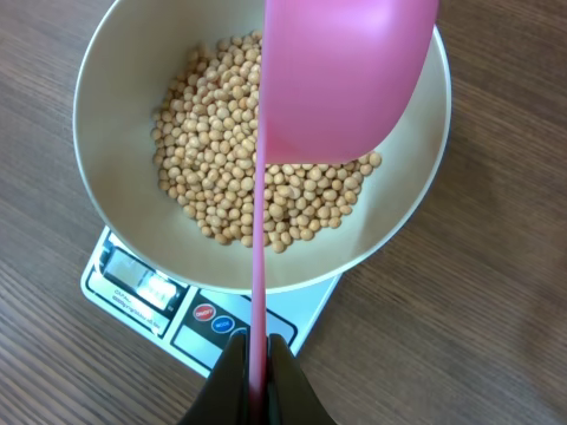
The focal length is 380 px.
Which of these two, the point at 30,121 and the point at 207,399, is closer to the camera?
the point at 207,399

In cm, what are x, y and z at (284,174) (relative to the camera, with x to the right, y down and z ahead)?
(0.0, -2.1, 21.2)

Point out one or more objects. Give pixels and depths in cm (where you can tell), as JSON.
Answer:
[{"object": "bowl", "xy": [109, 154], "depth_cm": 18.9}, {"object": "pink scoop", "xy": [344, 82]}]

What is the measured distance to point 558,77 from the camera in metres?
0.256

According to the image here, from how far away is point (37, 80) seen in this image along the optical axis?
0.291 meters

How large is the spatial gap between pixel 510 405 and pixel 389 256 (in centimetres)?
11.3

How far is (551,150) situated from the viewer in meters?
0.252

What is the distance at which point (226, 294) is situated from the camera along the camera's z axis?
0.789 feet

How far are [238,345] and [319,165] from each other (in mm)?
140

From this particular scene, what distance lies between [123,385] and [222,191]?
162 mm

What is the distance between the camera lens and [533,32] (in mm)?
260

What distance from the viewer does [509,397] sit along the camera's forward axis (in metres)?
0.240

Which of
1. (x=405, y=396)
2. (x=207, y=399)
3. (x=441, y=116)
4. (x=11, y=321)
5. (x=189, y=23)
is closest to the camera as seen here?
(x=207, y=399)

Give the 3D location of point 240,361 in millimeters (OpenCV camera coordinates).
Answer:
(-9, 30, 76)

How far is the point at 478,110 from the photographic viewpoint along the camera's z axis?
10.18 inches

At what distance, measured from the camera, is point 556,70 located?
257mm

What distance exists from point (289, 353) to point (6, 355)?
294mm

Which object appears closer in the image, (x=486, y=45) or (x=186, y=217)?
(x=186, y=217)
